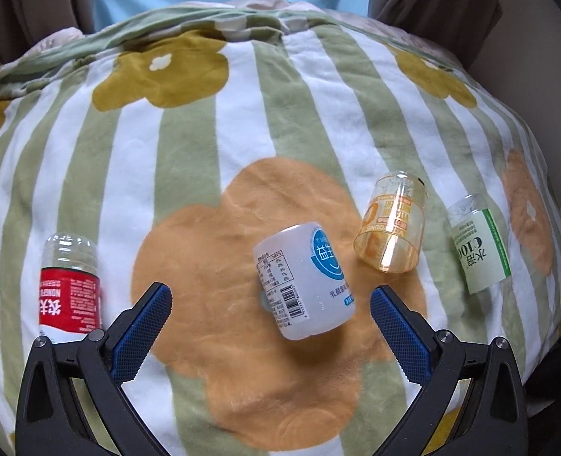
how far away is the frosted white plastic cup at (305, 279) from the camera in this shot
Give it in m.
0.16 metres

distance from camera to the green-striped floral blanket at (234, 145) (m)?
0.26 metres

What's the distance to the spot at (345, 388) from the camera position (m)?
0.17 metres

For this image, determine the depth of the spot at (167, 204). Give it in m.
0.22 metres

What's the range from the camera to the spot at (180, 165) (m)?
0.24 metres

depth check: the spot at (241, 375) vs the spot at (341, 228), which is farther
the spot at (341, 228)

What's the length of the vector from the spot at (139, 274) to the frosted white plastic cup at (305, 279) (m)?
0.15 metres

